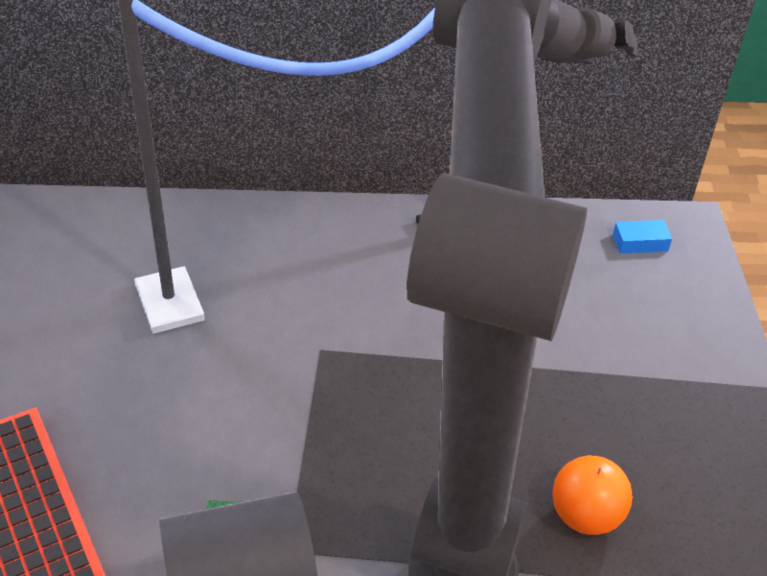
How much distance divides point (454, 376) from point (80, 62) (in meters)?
0.95

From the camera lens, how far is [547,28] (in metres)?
0.97

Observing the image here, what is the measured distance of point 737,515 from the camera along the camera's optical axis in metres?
1.12

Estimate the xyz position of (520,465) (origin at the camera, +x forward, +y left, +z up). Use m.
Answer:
(1.158, -0.148, -0.191)

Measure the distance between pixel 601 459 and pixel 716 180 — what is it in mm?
1805

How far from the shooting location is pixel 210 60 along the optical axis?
4.783 feet

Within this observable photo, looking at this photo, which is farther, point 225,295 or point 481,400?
point 225,295

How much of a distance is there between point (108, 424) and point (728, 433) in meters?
0.69

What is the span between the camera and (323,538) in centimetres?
108.4

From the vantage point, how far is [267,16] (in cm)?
141.2

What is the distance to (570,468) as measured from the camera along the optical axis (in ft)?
3.54

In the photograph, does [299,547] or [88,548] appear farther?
[88,548]

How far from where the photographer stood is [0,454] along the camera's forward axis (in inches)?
44.21

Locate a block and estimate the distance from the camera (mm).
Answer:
[641,236], 1400 mm

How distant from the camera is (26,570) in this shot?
1.03 m

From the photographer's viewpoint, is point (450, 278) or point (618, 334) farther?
point (618, 334)

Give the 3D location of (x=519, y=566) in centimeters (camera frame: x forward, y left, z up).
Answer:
(107.0, -13.5, -27.8)

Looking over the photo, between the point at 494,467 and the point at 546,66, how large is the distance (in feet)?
2.64
